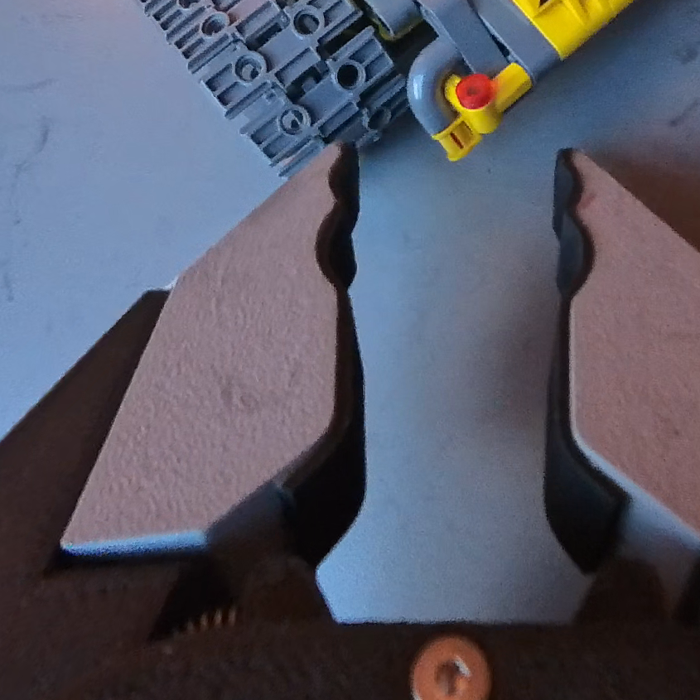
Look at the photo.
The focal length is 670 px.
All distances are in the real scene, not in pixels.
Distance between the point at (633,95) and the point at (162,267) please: About 5.4 inches.
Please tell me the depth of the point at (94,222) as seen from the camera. About 8.3 inches.
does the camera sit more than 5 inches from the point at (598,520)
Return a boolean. False
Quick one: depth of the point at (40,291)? About 8.4 inches.
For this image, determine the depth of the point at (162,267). About 7.8 inches.
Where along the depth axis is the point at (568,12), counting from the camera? About 5.0 inches.
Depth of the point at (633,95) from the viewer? About 6.0 inches.
